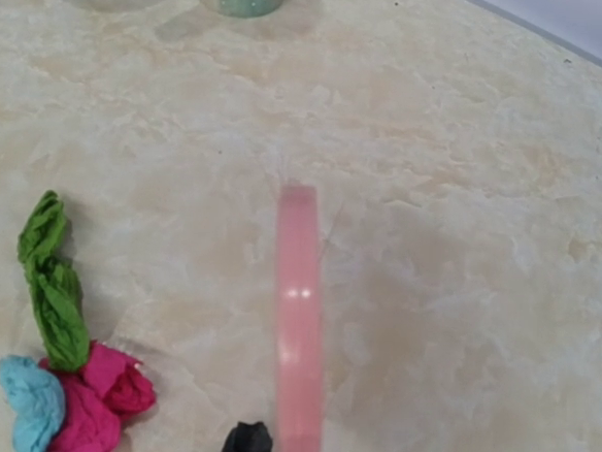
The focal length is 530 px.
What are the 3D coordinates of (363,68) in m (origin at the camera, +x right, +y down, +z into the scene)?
(0.049, -0.124, 0.404)

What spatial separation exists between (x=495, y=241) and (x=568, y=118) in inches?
6.58

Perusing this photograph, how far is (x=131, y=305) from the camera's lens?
279 millimetres

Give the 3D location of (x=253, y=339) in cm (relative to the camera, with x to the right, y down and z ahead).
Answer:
(-2.6, 6.2, 28.4)

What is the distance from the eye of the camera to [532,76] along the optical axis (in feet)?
1.46

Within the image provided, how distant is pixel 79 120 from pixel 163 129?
0.06 meters

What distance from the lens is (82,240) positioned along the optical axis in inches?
11.46

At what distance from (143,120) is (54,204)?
9.2cm

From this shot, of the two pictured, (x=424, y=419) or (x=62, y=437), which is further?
(x=424, y=419)

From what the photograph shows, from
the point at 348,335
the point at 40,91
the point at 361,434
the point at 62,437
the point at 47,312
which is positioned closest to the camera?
the point at 62,437

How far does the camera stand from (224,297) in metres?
0.29

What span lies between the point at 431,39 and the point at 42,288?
367 millimetres

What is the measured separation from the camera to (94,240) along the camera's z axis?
292mm

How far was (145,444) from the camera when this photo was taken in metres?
0.24

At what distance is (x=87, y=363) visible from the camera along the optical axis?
237mm

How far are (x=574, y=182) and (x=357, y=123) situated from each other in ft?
0.60

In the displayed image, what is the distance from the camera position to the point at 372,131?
0.37 meters

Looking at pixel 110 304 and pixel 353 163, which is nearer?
pixel 110 304

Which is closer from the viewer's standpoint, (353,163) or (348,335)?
(348,335)

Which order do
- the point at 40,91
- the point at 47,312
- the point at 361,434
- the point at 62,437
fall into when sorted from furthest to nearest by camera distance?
the point at 40,91
the point at 361,434
the point at 47,312
the point at 62,437

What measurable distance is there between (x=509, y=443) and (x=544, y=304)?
98 mm

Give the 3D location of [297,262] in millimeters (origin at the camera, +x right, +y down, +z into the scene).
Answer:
(-1, 8, 117)

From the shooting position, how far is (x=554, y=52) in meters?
0.47
